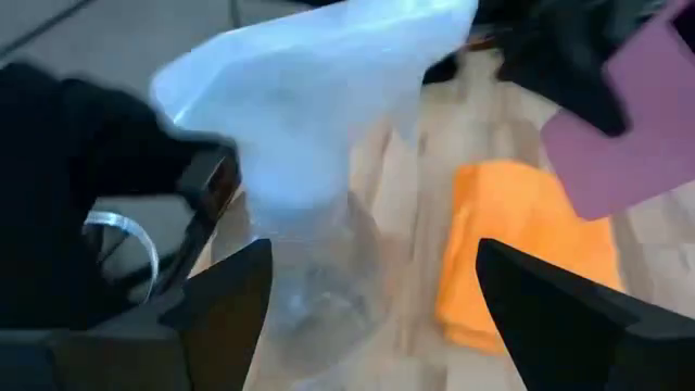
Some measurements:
required lateral move for the orange cloth seen at 513,207: Right.
the microfiber cloth seen at 616,172 approach depth from the gripper tips: 0.098m.
the orange cloth seen at 513,207 distance along gripper axis: 0.229m.
